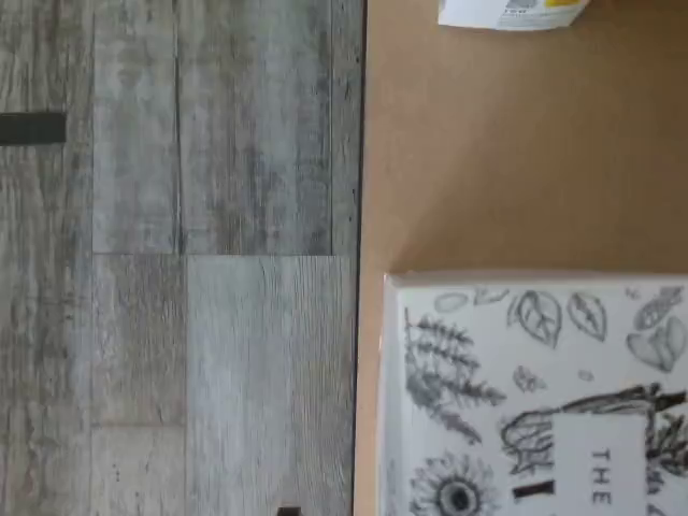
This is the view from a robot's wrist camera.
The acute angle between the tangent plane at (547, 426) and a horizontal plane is 6°.
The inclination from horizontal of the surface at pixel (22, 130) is 0°.
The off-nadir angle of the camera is 3°.
